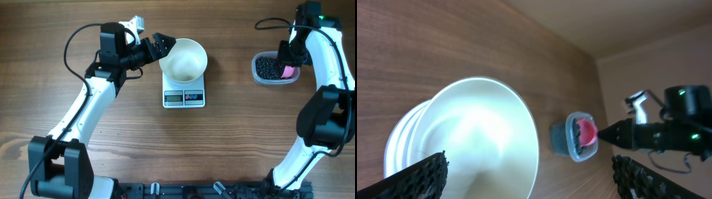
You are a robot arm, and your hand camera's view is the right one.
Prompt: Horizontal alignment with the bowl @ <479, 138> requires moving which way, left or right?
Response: Left

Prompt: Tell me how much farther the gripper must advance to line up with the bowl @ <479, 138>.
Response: 140 mm

